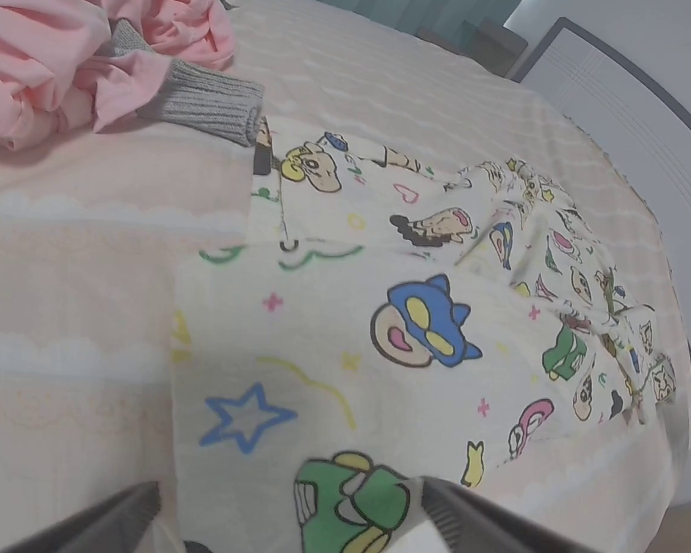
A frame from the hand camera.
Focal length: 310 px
Quick one: depth of pixel <396, 111>? (Unit: centimetres) Roughly is fine. Don't use digits.
thirty-seven centimetres
What distance is pixel <396, 303> from the camera at? (Unit: centimetres) Roughly is fine. Don't use digits.
thirteen centimetres
Is pixel <265, 127> set back farther from the camera than pixel <96, 496>?
yes
Report the depth value at pixel <93, 282>. (Unit: centimetres) Roughly is fine. Don't use digits.
eleven centimetres
Is pixel <449, 233> further back in the scene than pixel <454, 279>?
yes
